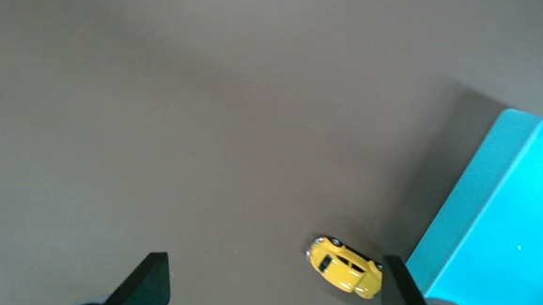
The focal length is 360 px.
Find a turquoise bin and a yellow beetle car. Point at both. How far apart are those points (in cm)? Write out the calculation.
Turquoise bin: at (510, 249), depth ≈ 45.4 cm
Yellow beetle car: at (343, 266), depth ≈ 45.7 cm
Offset across the image ≈ 21.2 cm
Depth offset = 45.7 - 45.4 = 0.3 cm
Total distance = sqrt(offset across the image^2 + depth offset^2) = sqrt(21.2^2 + 0.3^2) = 21.2 cm
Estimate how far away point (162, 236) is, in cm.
52.0
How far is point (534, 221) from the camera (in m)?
0.442
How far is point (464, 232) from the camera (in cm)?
36.0
